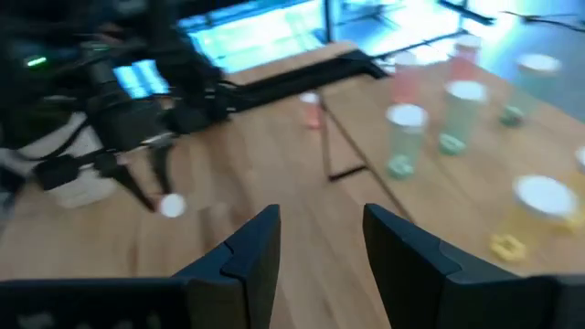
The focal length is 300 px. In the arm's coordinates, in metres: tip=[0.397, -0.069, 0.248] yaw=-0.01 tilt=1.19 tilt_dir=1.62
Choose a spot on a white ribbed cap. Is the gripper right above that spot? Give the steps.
White ribbed cap: at (545, 196)
Going straight down, the gripper lands: below the image
Gap right in the image ≈ 0.116 m
Gap up in the image ≈ 0.036 m
Image right, in the arm's axes = (cos(yaw), sin(yaw)) = (cos(-0.01), sin(-0.01)) = (1.000, -0.010)
Image up, in the arm's axes = (-sin(yaw), cos(yaw)) = (0.010, 1.000)
Move = gap right × image right + gap up × image up = 0.116 × (1.000, -0.010) + 0.036 × (0.010, 1.000) = (0.116, 0.035) m
Goal = tip + move = (0.397, -0.069) + (0.116, 0.035) = (0.513, -0.034) m
Distance to move = √(0.116² + 0.035²) = 0.121 m
Lined up (within 0.02 m)? 0.121 ≥ 0.02, so no
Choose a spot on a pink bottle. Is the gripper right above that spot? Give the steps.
Pink bottle: at (468, 46)
Going straight down, the gripper lands: below the image
Gap right in the image ≈ 0.148 m
Gap up in the image ≈ 0.216 m
Image right, in the arm's axes = (cos(yaw), sin(yaw)) = (cos(-0.01), sin(-0.01)) = (1.000, -0.010)
Image up, in the arm's axes = (-sin(yaw), cos(yaw)) = (0.010, 1.000)
Move = gap right × image right + gap up × image up = 0.148 × (1.000, -0.010) + 0.216 × (0.010, 1.000) = (0.150, 0.215) m
Goal = tip + move = (0.397, -0.069) + (0.150, 0.215) = (0.547, 0.146) m
Distance to move = √(0.150² + 0.215²) = 0.262 m
Lined up (within 0.02 m)? 0.262 ≥ 0.02, so no
